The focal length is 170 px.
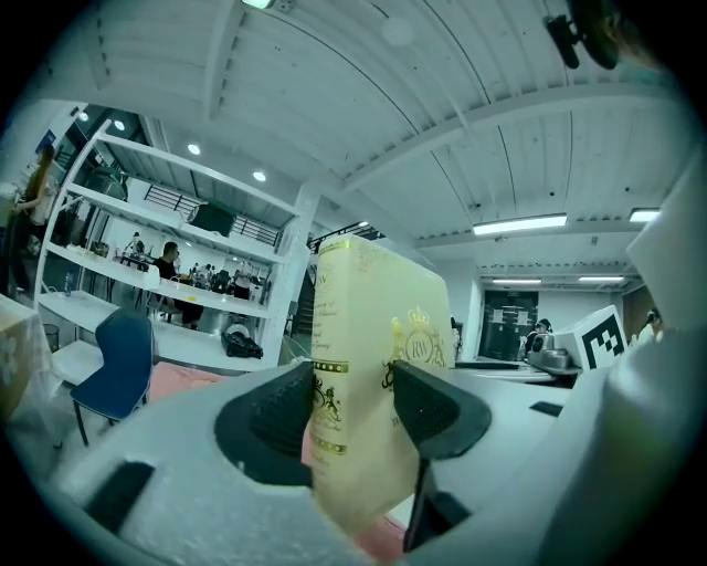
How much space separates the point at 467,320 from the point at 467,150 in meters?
3.367

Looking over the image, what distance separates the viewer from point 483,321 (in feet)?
16.084

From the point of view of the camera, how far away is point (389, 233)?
289.4 centimetres

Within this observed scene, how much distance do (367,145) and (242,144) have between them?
1.408 metres

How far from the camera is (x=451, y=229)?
2706mm

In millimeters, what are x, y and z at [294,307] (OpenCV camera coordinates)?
(-1156, 532, 3094)

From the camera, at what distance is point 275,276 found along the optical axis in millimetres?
1458

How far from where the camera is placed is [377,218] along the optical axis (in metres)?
2.652

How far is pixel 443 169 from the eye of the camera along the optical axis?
1577 millimetres

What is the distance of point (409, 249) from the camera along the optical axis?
3375 mm

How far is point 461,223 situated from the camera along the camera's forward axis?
2465 mm

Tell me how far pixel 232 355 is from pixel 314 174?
2.130 m

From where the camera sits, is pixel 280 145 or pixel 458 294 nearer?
pixel 280 145

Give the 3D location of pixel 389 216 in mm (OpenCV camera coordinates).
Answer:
(623, -1140, 2812)

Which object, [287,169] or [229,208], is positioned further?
[287,169]

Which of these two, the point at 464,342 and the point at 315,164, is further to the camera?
the point at 464,342

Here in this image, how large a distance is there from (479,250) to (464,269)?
2.235ft
